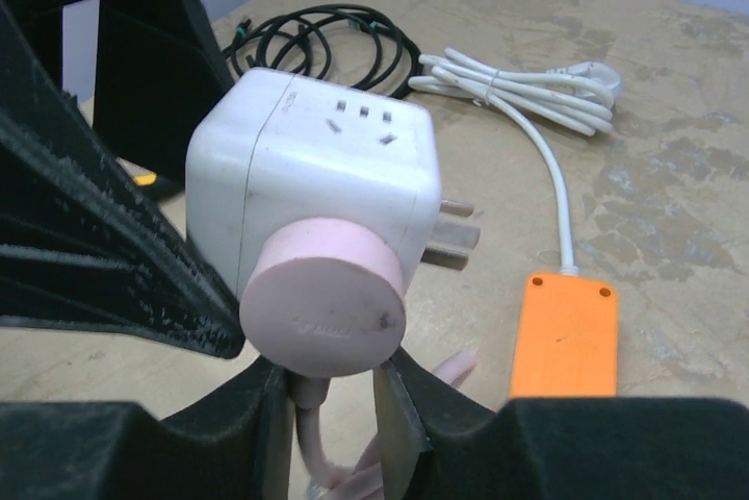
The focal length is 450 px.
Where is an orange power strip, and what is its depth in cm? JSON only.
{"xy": [568, 330], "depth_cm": 24.6}
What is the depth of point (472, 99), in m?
0.41
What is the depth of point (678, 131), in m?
0.35
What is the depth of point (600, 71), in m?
0.34
